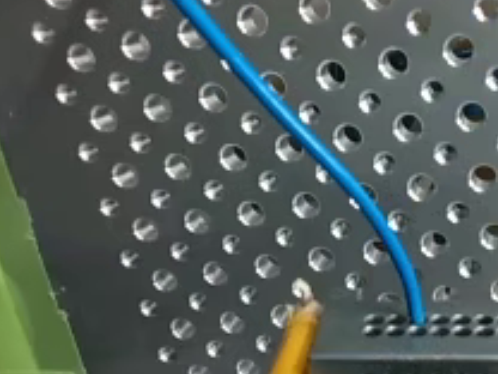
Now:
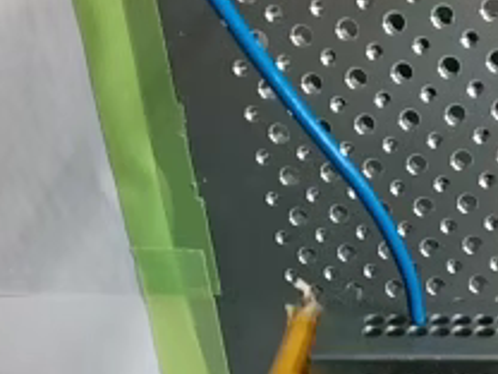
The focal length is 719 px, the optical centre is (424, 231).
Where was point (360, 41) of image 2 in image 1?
[230, 112]
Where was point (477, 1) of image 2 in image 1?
[372, 54]
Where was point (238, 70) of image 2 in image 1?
[85, 155]
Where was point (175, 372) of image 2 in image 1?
out of view
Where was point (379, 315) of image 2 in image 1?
on the gripper
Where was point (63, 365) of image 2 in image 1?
out of view
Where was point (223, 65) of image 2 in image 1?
[66, 150]
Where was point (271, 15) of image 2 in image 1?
[118, 84]
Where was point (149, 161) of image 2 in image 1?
out of view
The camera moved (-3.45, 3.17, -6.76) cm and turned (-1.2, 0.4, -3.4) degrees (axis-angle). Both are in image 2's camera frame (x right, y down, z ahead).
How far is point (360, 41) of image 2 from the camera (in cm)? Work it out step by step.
Same point in image 1: (230, 112)
Lens distortion: small
Corrected for the turn = (230, 112) rotated by (1.2, -0.4, 3.4) degrees = (232, 85)
Disparity in x = 232 − 360 = -128 px
Pixels from centre = 232 − 424 = -192 px
Depth = (focal length × move right − pixels from centre × move ahead) / disparity = (719 × (-3.45) − (-192) × (-6.76)) / (-128) = (-2480.55 − 1297.92) / (-128) = -3778.47 / (-128) = 29.5 cm
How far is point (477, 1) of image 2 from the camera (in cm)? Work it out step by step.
Same point in image 1: (372, 54)
Lens distortion: small
Corrected for the turn = (372, 54) rotated by (1.2, -0.4, 3.4) degrees = (378, 35)
Disparity in x = 378 − 477 = -99 px
Pixels from centre = 378 − 424 = -46 px
Depth = (focal length × move right − pixels from centre × move ahead) / disparity = (719 × (-3.45) − (-46) × (-6.76)) / (-99) = (-2480.55 − 310.96) / (-99) = -2791.51 / (-99) = 28.2 cm
